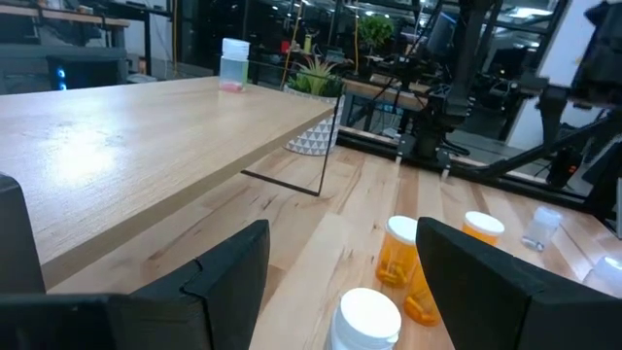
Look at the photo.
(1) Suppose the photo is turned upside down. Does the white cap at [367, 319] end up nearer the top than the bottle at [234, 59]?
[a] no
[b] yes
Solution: b
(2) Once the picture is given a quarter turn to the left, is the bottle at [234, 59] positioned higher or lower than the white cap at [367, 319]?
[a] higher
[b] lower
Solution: b
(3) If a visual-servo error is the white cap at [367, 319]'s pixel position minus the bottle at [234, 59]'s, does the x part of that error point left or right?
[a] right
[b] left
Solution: a
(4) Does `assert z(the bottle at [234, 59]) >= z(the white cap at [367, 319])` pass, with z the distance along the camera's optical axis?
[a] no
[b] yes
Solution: b
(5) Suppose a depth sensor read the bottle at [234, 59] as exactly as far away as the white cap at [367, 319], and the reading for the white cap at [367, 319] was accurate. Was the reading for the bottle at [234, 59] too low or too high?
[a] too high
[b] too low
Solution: b
